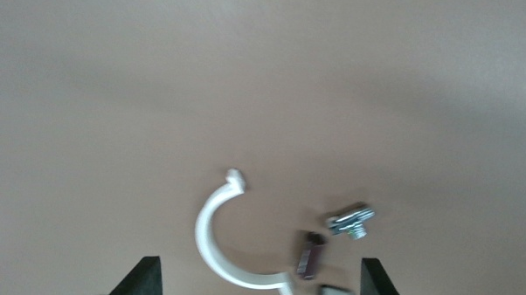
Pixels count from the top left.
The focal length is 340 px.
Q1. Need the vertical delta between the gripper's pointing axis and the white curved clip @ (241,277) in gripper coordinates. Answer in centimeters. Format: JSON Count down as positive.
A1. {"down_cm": 15.4}

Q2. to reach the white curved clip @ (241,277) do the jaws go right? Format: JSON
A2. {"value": false}

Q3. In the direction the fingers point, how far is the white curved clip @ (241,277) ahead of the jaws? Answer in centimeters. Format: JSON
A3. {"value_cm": 31.4}

